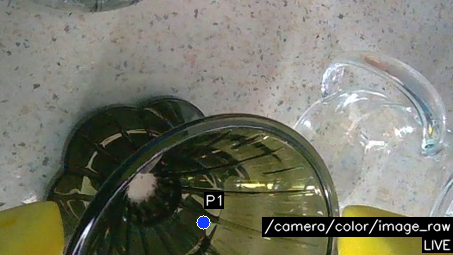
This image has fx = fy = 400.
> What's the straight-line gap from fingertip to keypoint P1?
0.103 m.
